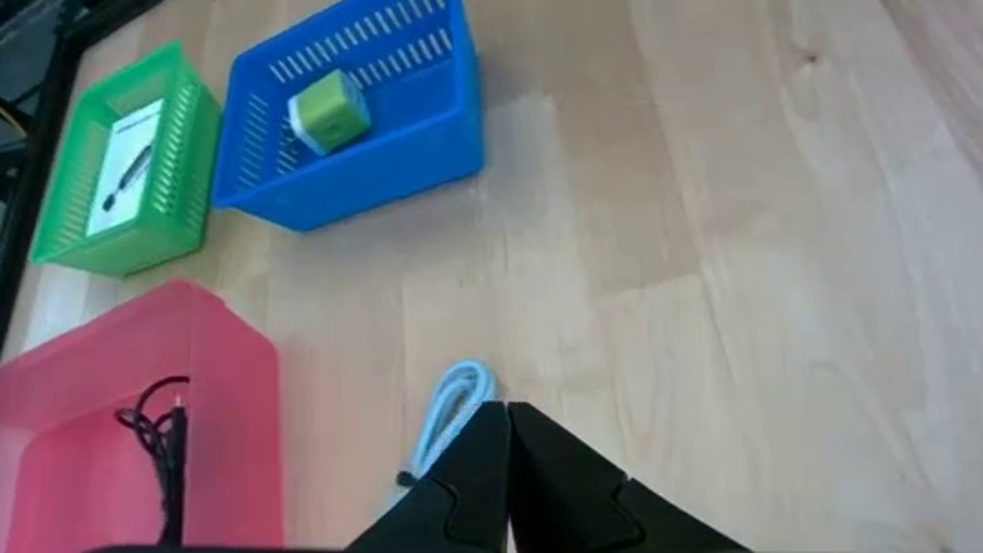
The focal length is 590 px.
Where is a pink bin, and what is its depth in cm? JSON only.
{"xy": [24, 488], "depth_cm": 40.0}
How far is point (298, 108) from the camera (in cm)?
35.0
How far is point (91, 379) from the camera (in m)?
0.360
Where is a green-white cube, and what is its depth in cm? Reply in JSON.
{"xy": [327, 108], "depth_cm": 34.3}
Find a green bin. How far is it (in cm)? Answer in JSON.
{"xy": [117, 137], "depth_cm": 45.0}
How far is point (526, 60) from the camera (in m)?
0.326
